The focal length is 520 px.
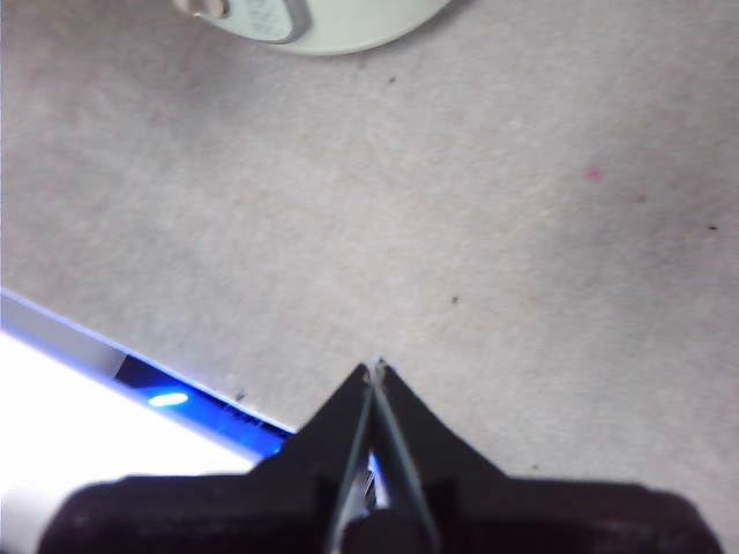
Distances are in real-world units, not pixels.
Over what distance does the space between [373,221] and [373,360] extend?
0.100 meters

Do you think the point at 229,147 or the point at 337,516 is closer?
the point at 337,516

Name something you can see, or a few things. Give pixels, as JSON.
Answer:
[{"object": "blue-lit strip", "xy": [173, 399]}]

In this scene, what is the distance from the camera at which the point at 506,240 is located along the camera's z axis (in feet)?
1.217

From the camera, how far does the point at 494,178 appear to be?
37.5cm

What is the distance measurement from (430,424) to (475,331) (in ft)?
0.907

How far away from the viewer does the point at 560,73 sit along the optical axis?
37.9 cm

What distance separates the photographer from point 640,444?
358 millimetres

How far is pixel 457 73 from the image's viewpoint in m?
0.381

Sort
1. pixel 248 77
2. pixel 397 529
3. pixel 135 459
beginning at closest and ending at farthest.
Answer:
pixel 397 529
pixel 135 459
pixel 248 77

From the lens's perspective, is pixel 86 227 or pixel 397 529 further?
pixel 86 227

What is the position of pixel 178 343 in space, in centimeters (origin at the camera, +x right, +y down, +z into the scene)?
(-14.1, 4.8, 36.9)

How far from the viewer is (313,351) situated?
1.207ft

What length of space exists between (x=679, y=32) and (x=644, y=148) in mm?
91

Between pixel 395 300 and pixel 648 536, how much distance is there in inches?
12.46

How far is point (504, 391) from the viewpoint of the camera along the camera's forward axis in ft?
1.190

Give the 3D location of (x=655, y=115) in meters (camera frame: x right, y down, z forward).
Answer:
(0.198, -0.115, 0.375)

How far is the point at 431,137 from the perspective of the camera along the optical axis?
378mm
